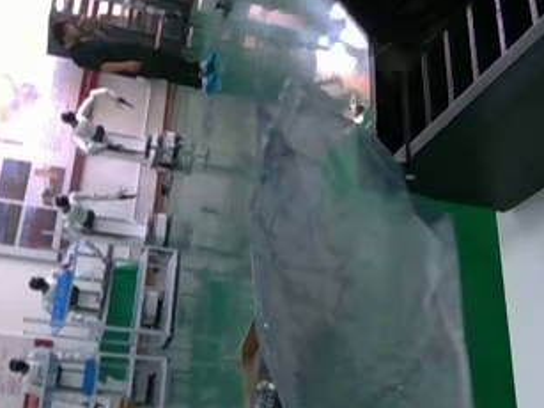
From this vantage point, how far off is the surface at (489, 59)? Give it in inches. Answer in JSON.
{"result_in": 23.1}
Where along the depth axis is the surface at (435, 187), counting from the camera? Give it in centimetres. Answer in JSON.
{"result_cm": 65.1}
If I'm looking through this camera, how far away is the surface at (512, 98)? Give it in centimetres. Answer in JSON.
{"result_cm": 52.0}
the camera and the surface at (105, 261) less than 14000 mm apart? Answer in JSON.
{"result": true}
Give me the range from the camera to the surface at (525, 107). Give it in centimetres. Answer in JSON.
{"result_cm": 52.9}
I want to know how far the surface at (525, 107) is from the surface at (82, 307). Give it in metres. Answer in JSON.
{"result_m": 6.561}
